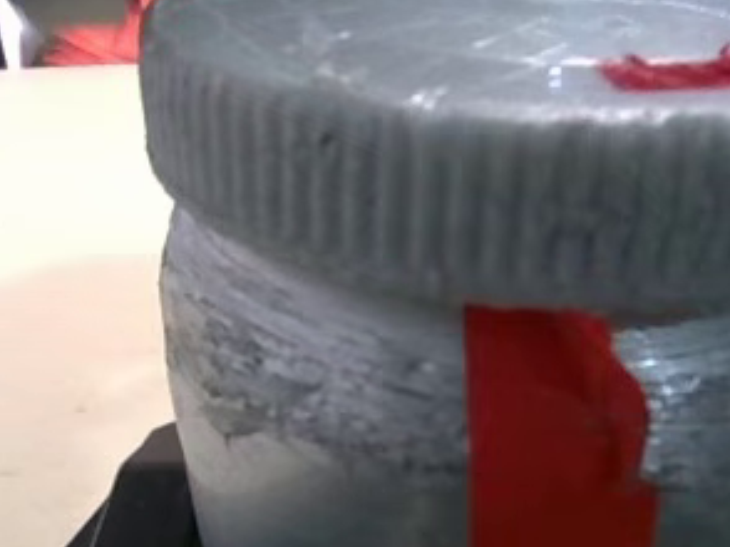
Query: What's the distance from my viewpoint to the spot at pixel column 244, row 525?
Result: around 6.0cm
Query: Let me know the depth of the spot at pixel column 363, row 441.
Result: around 5.5cm
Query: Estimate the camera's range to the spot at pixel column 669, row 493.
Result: around 5.4cm
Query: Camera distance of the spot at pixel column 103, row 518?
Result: around 6.9cm
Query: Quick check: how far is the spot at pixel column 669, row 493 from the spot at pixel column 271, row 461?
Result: around 2.3cm
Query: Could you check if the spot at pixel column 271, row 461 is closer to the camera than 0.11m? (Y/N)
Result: Y
